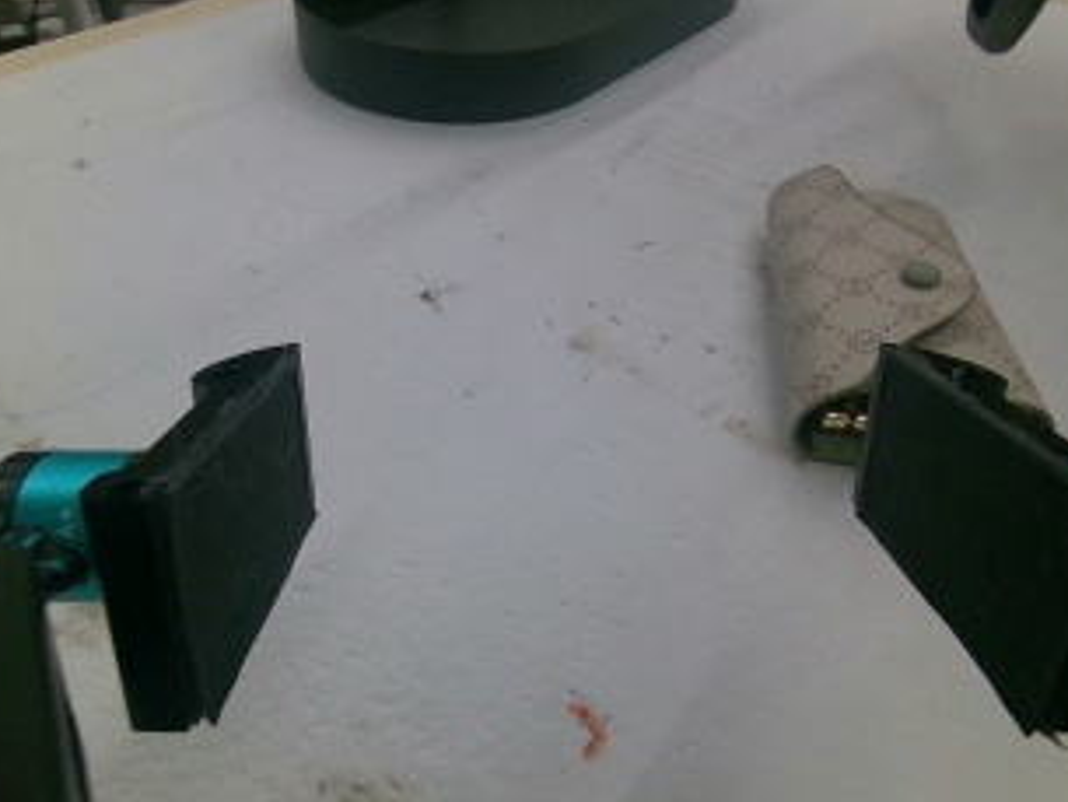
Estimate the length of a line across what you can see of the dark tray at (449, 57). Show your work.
Physical size ≈ 19.1 cm
Edges: (299, 42), (681, 42)
Apparent size = 681 − 299 = 382 px
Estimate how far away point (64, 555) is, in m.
0.074
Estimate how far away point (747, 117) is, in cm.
35.0
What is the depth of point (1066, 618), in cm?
7.0
